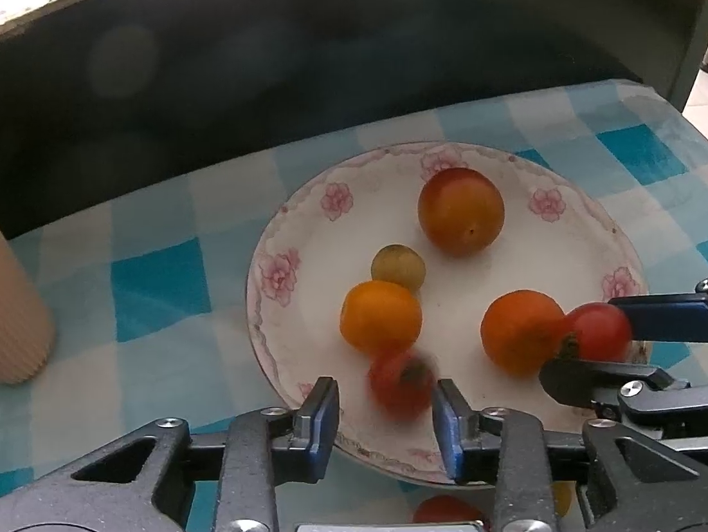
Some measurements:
Operator: How wide is the large red-orange tomato at x=460, y=211 where the fingers would close on it? Roughly is fine.
Robot: 43 millimeters.
Operator: Is the plate farther from the camera than the small red tomato at x=401, y=384, or is it the other way around?
Robot: The plate.
Operator: What's the depth of the large red-orange tomato at x=460, y=211 in this frame? Roughly is fine.
Robot: 221 millimeters.
